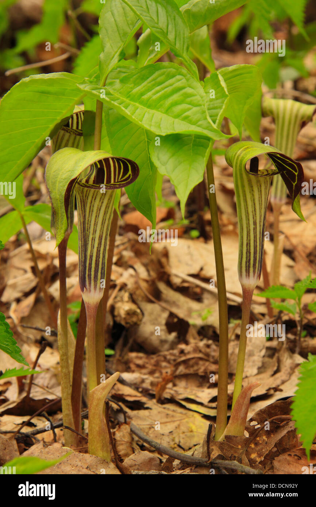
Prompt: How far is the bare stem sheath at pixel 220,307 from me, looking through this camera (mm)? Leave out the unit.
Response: 411

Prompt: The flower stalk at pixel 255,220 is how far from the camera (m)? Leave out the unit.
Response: 0.403

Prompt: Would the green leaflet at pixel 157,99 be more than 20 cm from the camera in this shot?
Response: Yes

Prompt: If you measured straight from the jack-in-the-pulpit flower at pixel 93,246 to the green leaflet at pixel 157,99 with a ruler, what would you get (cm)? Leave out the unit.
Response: 9.9

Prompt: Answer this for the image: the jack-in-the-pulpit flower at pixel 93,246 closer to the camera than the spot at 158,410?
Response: Yes

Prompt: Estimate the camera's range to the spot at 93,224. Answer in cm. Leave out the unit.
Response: 39.1

